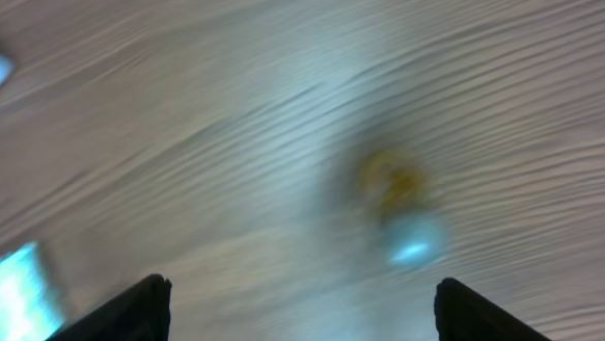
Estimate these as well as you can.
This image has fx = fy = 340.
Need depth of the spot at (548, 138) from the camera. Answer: 30.0 centimetres.
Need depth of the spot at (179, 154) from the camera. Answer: 34.3 centimetres.
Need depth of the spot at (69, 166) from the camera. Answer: 35.9 centimetres.
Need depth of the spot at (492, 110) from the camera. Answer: 30.2 centimetres.
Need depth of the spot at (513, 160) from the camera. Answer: 30.6 centimetres.
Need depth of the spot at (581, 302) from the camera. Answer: 31.5 centimetres.
